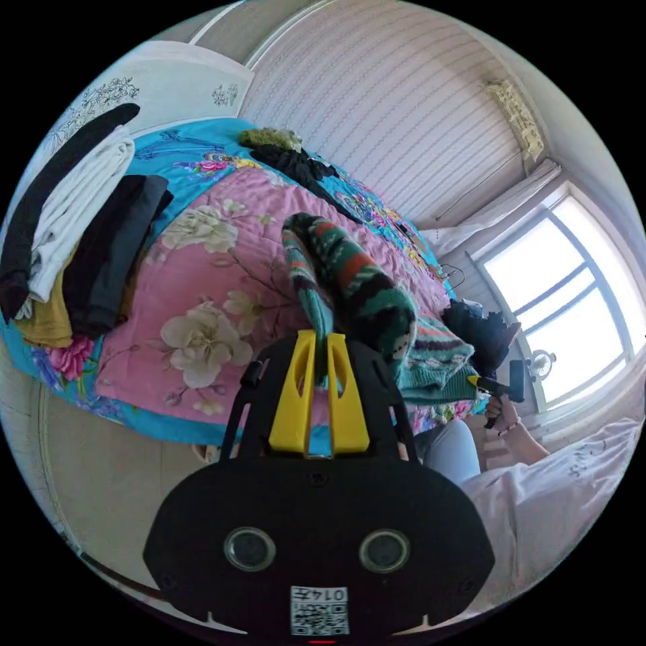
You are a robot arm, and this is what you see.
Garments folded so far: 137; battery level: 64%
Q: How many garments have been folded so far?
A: So far, 137 garments have been folded.
Q: Compare the depth of pixel (326, 205) and the pink floral bedspread at (202, 269); which is closer to the camera?
A: pink floral bedspread at (202, 269)
Q: camera to pixel (434, 259) distance pls
In centimeters, please. Roughly is fine.
A: 167
Q: Depth reading at pixel (165, 241) (centimeters)? Roughly is fine.
A: 26
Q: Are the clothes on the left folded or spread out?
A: The clothes on the left are folded and stacked.
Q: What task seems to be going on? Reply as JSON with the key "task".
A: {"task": "folding and sorting clothes"}
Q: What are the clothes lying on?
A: A bed with floral bedding
Q: i need the depth for pixel (200, 336)
In centimeters, please. Roughly is fine.
A: 25
